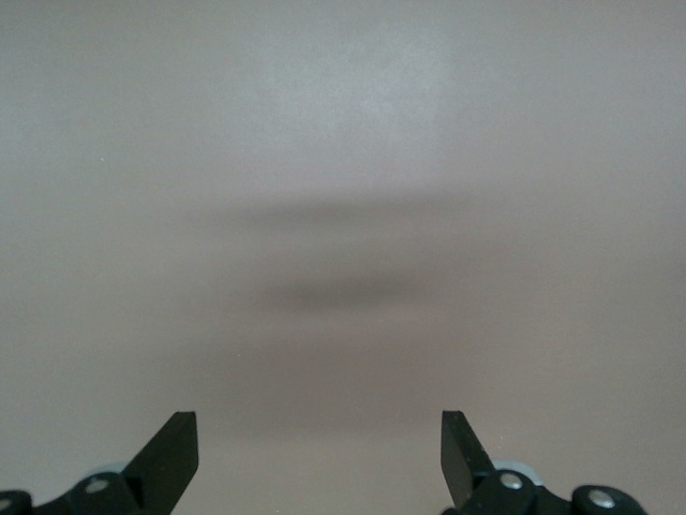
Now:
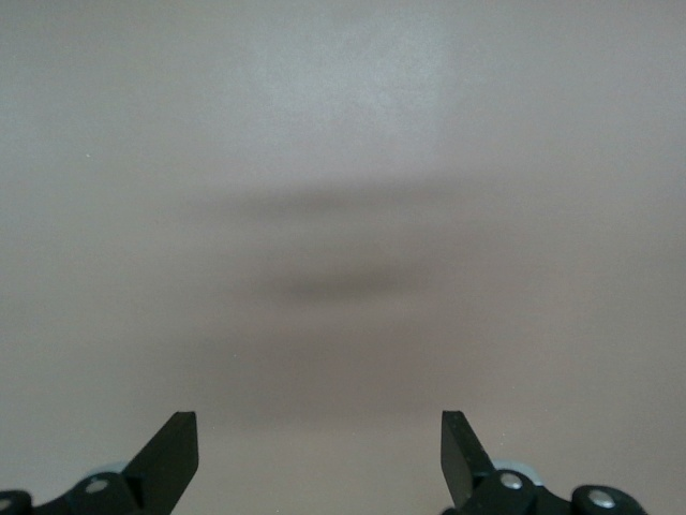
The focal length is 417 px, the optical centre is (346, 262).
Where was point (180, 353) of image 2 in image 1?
[185, 354]
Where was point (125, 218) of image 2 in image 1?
[135, 220]
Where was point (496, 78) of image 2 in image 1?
[495, 90]
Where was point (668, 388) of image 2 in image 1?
[664, 393]
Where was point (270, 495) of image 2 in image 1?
[271, 497]
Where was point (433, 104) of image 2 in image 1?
[434, 114]
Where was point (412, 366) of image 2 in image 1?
[412, 369]
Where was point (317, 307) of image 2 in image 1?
[320, 309]
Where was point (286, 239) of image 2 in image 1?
[291, 243]
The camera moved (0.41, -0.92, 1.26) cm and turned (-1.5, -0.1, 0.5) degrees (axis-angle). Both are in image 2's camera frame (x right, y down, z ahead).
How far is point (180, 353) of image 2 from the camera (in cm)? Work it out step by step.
Match in image 1: (185, 354)
Lens distortion: small
With the camera's turn undone = (185, 354) rotated by (1.5, 0.1, -0.5) degrees = (187, 344)
Shift in y = 344 - 353 = -9 px, too small to triangulate
Depth by eye ~ 52.1 cm
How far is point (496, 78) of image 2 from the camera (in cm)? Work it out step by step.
Match in image 1: (495, 90)
Lens distortion: small
With the camera's turn undone = (495, 90) rotated by (1.5, 0.1, -0.5) degrees = (496, 76)
Shift in y = 76 - 78 = -2 px, too small to triangulate
Depth by eye ~ 42.4 cm
